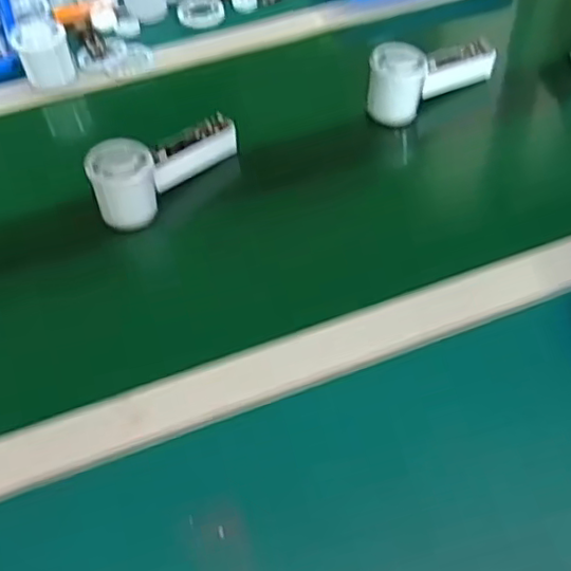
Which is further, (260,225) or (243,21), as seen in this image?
(260,225)

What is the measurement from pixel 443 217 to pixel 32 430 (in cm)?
85.3

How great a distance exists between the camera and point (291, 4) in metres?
0.809

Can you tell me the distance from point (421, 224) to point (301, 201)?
338 mm

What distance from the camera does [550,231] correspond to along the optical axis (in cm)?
108.3

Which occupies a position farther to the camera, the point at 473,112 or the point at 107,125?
the point at 473,112

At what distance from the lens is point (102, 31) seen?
2.573 ft

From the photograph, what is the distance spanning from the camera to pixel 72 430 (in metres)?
0.467

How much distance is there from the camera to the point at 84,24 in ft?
2.574

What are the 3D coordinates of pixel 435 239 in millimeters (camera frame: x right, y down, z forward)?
(272, -84, 1163)

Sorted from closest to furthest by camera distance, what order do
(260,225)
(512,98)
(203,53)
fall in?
(203,53) < (260,225) < (512,98)

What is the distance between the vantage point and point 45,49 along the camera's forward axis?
2.270 feet

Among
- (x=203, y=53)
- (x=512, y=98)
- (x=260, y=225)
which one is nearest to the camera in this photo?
(x=203, y=53)

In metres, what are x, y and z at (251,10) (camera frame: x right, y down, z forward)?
(-0.043, -0.349, 0.809)

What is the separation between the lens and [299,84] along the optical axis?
0.823 meters

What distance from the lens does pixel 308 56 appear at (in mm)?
806

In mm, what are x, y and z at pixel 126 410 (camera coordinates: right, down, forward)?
(-116, 92, 474)

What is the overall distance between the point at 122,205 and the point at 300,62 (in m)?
0.354

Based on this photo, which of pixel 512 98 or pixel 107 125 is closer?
pixel 107 125

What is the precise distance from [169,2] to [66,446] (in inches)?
23.24

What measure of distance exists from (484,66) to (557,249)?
0.254 meters

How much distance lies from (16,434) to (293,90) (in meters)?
0.549

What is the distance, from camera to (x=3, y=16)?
2.576ft
